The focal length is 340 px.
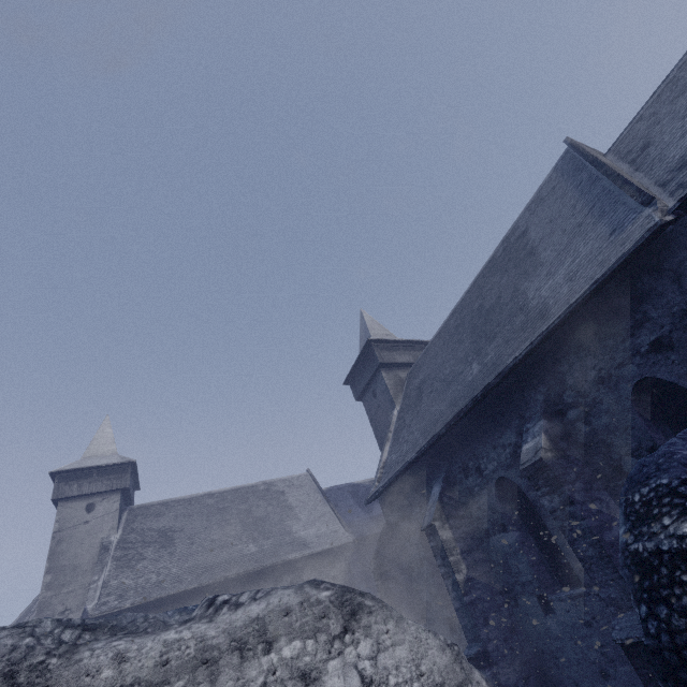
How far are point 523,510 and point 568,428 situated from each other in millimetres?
2892

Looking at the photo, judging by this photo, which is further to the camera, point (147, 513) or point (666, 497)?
point (147, 513)

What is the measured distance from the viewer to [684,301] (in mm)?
5867

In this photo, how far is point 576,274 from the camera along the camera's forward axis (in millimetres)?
7715

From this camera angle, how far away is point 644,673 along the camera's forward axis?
5246 millimetres

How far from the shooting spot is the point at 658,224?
19.3 feet

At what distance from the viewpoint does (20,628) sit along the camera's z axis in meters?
2.62

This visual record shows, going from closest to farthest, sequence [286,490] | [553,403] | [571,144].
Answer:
[553,403]
[571,144]
[286,490]

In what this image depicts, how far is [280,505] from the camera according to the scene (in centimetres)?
2352

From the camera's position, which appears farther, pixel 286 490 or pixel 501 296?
pixel 286 490

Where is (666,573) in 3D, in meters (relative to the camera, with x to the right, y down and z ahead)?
(2.87, 2.05, 3.06)

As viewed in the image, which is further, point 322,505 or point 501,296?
point 322,505

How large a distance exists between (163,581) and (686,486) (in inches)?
839

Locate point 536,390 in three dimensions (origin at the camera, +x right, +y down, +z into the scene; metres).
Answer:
(4.66, 1.13, 8.30)

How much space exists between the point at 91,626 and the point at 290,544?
19837mm

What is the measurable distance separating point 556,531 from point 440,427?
12.4 feet

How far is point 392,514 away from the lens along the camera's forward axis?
13930 millimetres

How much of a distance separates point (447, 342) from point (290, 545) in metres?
15.0

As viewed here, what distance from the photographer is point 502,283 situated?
38.8 ft

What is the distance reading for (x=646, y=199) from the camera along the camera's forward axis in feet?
21.3

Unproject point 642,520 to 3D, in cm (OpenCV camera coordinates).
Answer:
(307, 182, 353)

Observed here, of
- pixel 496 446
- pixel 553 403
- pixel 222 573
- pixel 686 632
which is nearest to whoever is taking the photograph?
pixel 686 632

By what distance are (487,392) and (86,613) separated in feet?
63.3
